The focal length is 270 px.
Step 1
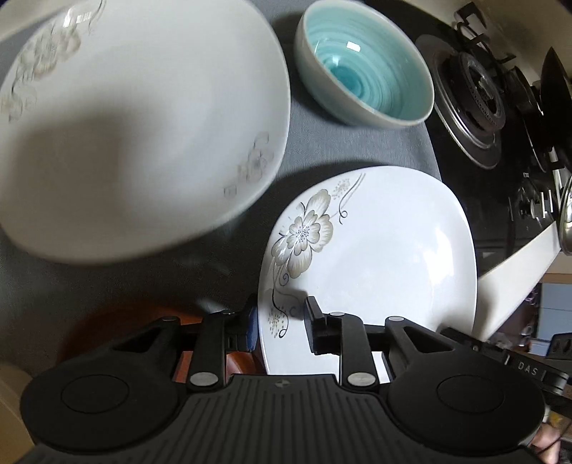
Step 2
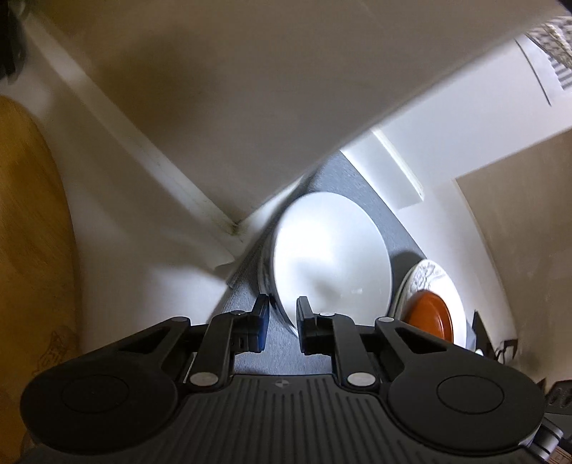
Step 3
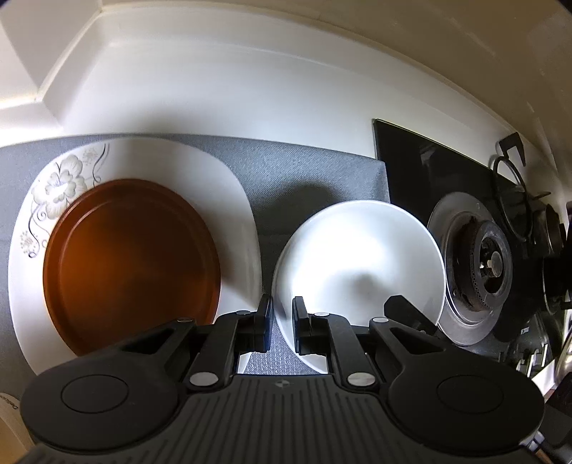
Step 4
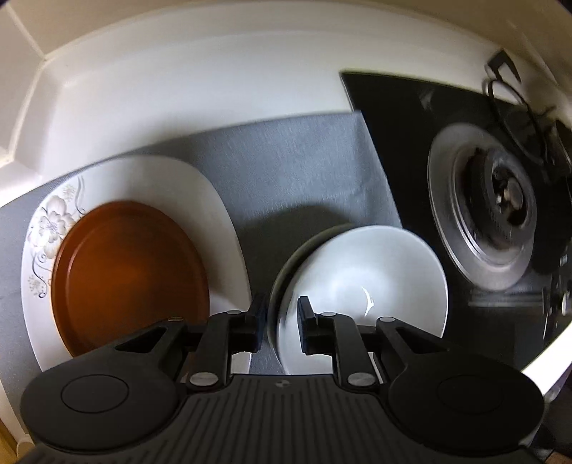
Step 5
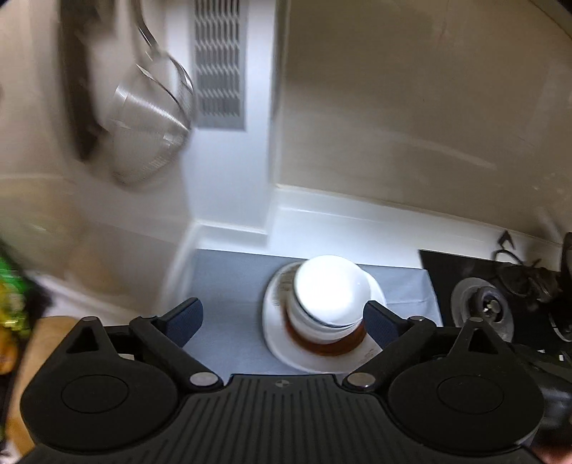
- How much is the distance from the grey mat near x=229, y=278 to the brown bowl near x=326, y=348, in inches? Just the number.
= 8.9
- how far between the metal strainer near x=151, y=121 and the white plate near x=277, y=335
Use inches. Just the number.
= 14.9
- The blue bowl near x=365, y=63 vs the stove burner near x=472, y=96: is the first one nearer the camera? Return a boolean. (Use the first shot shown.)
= true
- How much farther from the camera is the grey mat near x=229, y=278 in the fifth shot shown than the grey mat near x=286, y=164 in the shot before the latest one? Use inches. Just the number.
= 10.5
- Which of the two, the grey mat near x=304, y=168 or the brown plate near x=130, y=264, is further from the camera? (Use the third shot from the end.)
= grey mat
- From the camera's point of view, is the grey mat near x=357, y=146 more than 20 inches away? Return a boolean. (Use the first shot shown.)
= false
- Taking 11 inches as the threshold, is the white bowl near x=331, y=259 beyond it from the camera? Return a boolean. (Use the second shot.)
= false
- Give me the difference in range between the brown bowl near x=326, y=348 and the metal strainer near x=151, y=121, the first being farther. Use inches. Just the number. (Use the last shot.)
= 6.7
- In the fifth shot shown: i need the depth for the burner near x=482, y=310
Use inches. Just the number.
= 18.2
